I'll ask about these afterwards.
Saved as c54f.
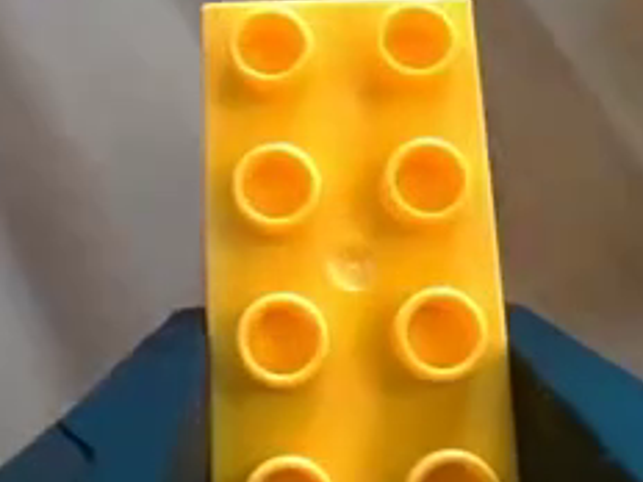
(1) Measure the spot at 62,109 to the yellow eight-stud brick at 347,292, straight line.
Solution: Around 73 mm, point to point.
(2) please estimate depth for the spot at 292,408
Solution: The camera is 89 mm from the spot at 292,408.
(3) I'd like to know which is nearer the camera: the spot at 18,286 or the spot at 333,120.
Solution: That's the spot at 333,120.
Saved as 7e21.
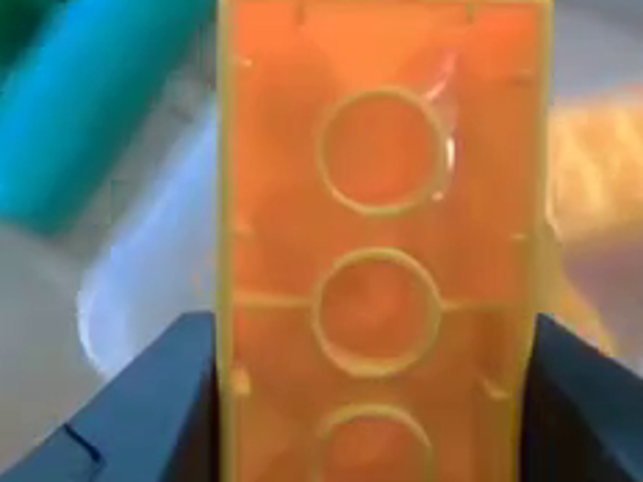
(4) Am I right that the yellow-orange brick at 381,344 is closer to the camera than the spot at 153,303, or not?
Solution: yes
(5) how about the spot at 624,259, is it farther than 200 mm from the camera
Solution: yes
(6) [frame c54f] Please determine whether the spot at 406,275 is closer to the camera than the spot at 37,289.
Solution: yes
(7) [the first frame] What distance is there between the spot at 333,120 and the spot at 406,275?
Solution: About 18 mm apart.
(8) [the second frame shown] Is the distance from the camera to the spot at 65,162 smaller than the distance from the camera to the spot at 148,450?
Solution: no
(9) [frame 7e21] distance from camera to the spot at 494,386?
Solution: The spot at 494,386 sits about 90 mm away.
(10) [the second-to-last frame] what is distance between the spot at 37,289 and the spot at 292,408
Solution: Somewhere around 64 mm.
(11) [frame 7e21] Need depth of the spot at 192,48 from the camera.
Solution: The spot at 192,48 sits about 339 mm away.
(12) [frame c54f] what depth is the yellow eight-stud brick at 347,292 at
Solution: Approximately 92 mm.
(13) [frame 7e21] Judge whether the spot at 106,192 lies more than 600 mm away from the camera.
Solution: no
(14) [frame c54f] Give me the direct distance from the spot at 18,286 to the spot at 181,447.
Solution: About 72 mm, straight-line.
